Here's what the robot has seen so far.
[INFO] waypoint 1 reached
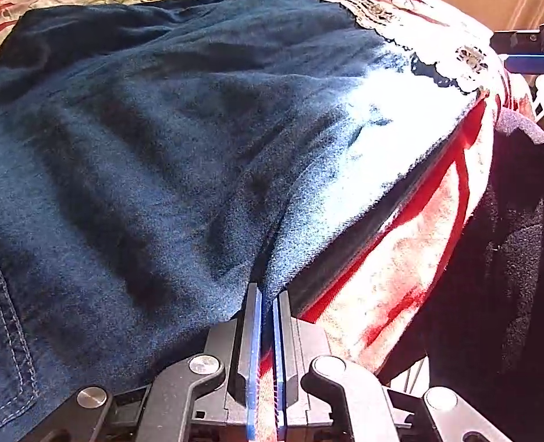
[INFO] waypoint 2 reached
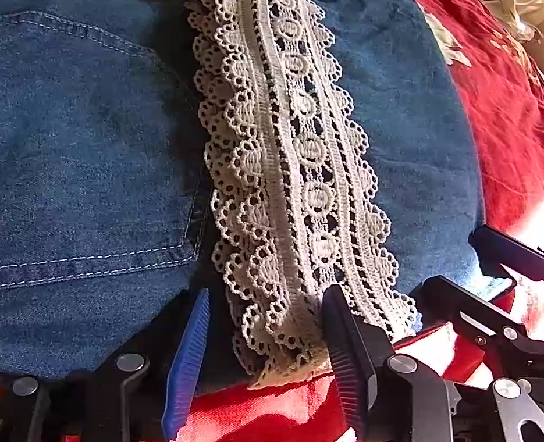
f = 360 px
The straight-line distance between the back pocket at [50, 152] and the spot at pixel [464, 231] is 7.7 inches.
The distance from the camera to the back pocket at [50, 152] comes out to 3.9 inches.
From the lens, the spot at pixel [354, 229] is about 5.5 inches away.
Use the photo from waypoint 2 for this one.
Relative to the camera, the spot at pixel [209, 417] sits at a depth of 4.7 inches.
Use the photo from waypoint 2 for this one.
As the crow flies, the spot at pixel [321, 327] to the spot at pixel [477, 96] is 10.1 inches.
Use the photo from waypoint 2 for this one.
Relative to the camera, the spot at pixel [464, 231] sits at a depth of 7.0 inches.
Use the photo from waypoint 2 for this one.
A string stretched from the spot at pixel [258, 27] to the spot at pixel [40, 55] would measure 3.5 inches.
